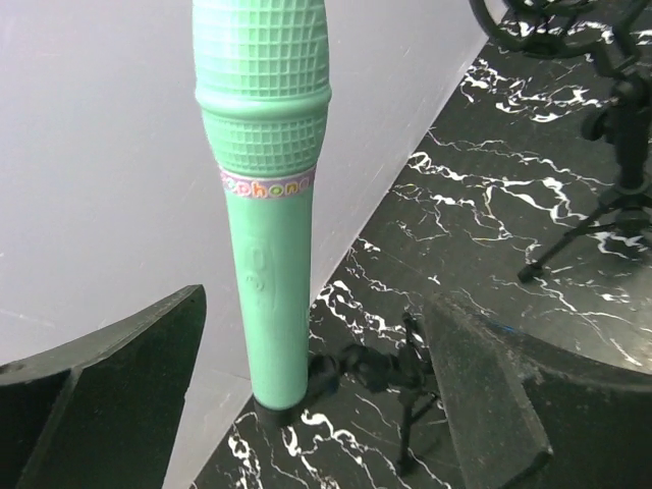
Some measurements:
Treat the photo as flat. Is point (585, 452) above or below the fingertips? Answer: Point (585, 452) appears below the fingertips in the photo.
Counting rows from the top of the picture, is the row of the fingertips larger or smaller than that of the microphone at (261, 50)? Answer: The row number is larger for the fingertips.
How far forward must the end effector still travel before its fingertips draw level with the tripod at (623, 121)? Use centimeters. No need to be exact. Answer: 13 cm in the pointing direction.
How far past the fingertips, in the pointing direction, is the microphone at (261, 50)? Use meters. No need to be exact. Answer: 0.04 m.
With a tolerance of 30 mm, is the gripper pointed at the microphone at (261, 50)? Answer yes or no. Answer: no
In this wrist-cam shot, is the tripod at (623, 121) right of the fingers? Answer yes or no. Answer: yes
